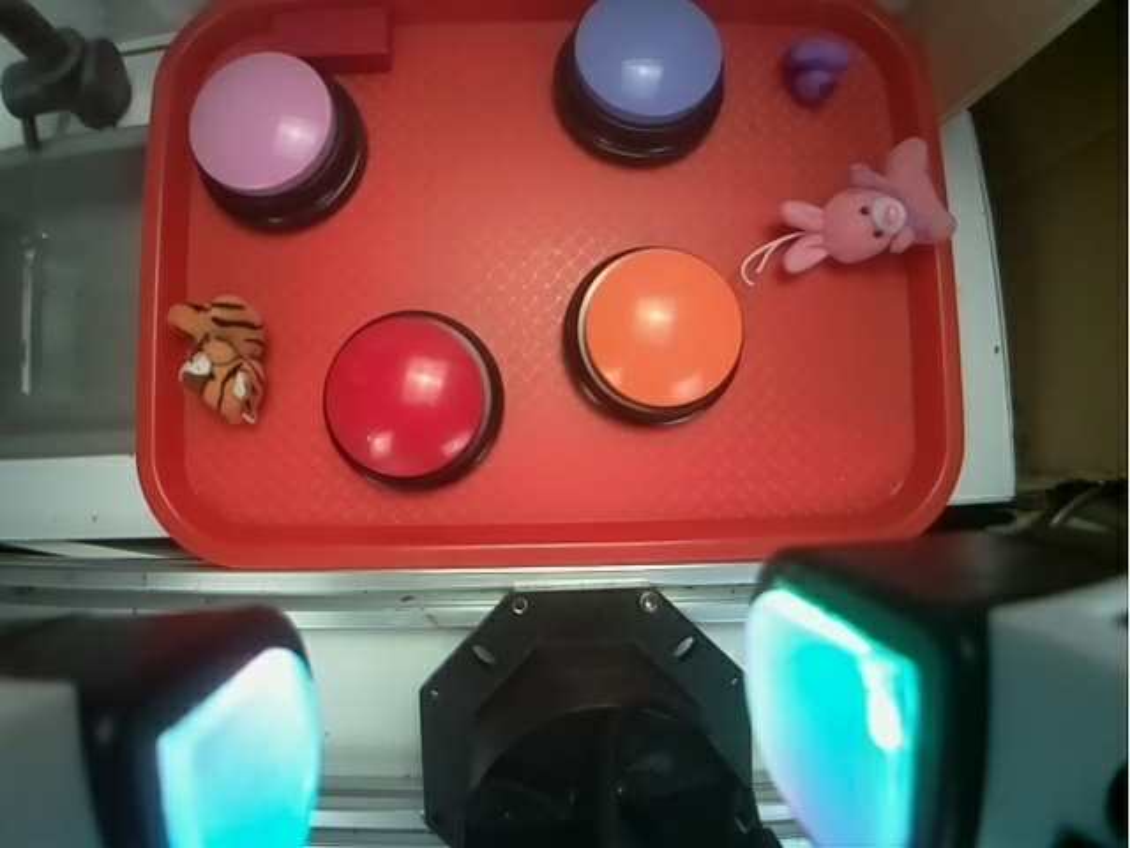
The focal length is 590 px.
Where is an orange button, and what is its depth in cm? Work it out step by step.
Pixel: (661, 313)
Endpoints: (580, 328), (742, 328)
Apparent span = 742 - 580 = 162 px
True span: about 7.5 cm
Depth = focal length * true span / apparent span = 590 * 7.5 / 162 = 27.3 cm
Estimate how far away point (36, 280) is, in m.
0.293
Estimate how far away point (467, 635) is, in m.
0.286
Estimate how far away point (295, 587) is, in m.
0.286
